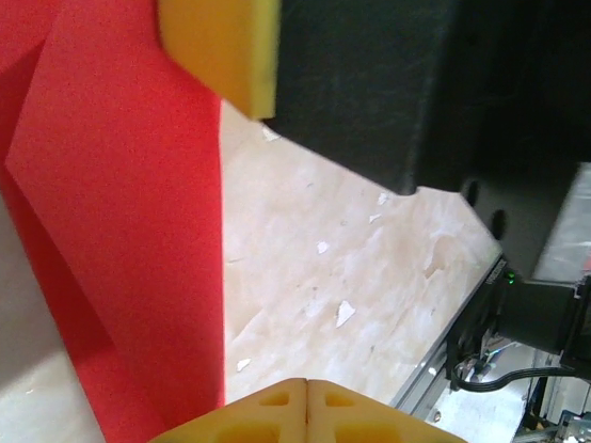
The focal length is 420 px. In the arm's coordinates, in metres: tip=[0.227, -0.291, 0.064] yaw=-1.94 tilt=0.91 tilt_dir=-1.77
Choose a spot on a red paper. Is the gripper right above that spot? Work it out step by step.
Red paper: at (112, 159)
Spot straight below the gripper: (180, 334)
Error right in the image: about -0.012 m
Error up in the image: about 0.051 m
Image right, in the arm's axes = (cos(yaw), sin(yaw)) = (cos(-1.94), sin(-1.94)) = (-0.361, -0.933)
Image up, in the arm's axes = (-sin(yaw), cos(yaw)) = (0.933, -0.361)
Move = error right * image right + error up * image up = -0.012 * (-0.361, -0.933) + 0.051 * (0.933, -0.361) = (0.052, -0.007) m
Target = tip + move = (0.227, -0.291) + (0.052, -0.007) = (0.279, -0.298) m
Distance to move = sqrt(0.052^2 + (-0.007)^2) = 0.052 m
Lined up (within 0.02 m)? 0.052 >= 0.02, so no
